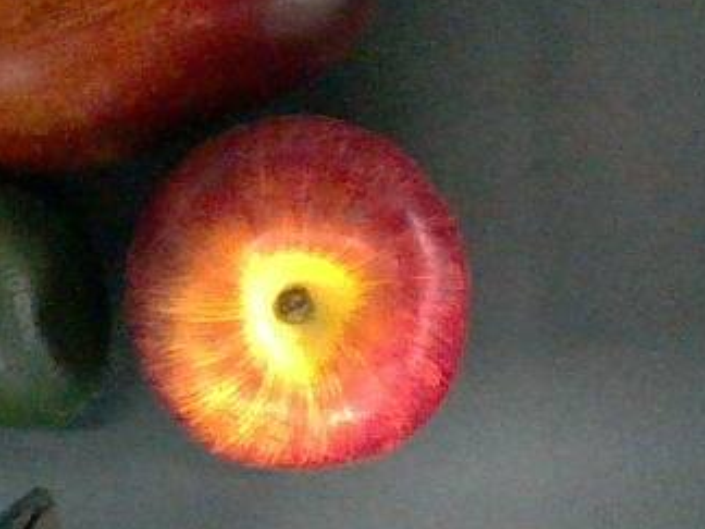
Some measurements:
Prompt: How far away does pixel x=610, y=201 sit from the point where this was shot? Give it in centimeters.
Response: 24.6

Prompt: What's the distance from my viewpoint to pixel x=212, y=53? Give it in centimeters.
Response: 19.5

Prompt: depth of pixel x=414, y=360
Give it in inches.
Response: 6.9

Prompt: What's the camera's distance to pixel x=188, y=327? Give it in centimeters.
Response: 16.9

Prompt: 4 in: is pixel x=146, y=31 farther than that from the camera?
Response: Yes

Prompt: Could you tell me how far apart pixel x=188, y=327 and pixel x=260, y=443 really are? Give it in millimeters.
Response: 27

